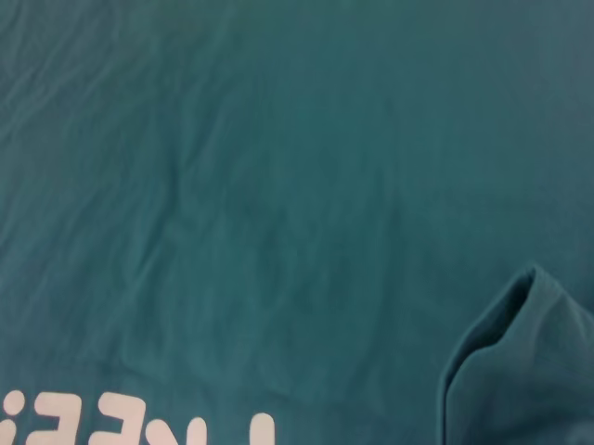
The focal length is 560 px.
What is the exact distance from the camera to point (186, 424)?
0.29 metres

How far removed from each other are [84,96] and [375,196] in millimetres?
235

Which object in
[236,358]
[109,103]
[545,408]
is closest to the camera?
[545,408]

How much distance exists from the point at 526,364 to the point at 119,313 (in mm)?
219

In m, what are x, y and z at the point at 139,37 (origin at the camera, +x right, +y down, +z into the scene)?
(-0.121, -0.139, 0.420)

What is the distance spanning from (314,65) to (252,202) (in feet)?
0.33

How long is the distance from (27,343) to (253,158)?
173mm

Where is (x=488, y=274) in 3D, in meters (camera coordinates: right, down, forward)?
(0.091, 0.024, 0.275)

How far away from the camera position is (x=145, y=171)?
1.201ft

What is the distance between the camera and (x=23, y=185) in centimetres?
39.0

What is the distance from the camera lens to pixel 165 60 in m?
0.40

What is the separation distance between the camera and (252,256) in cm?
31.7

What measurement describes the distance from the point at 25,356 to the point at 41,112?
0.18 metres

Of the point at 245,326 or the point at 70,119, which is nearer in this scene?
the point at 245,326

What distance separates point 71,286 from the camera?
1.128 ft

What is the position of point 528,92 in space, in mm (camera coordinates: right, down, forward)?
(124, -73, 311)

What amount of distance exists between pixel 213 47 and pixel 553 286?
0.27 m

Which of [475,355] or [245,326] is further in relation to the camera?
[245,326]

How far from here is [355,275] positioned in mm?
294

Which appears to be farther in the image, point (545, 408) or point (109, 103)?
point (109, 103)

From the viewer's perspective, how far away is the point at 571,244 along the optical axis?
270 mm

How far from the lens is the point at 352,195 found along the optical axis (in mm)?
315

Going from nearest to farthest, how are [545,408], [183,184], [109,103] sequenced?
[545,408] < [183,184] < [109,103]
